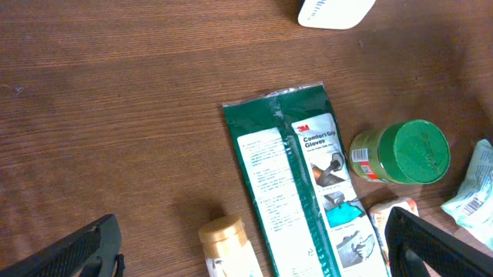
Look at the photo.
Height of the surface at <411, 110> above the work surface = 0.000 m
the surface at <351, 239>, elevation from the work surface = 0.020 m
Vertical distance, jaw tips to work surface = 0.206 m
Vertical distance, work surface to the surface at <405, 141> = 0.085 m
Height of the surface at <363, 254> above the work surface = 0.020 m
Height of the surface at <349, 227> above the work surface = 0.020 m
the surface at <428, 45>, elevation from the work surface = 0.000 m
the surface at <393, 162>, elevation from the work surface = 0.082 m
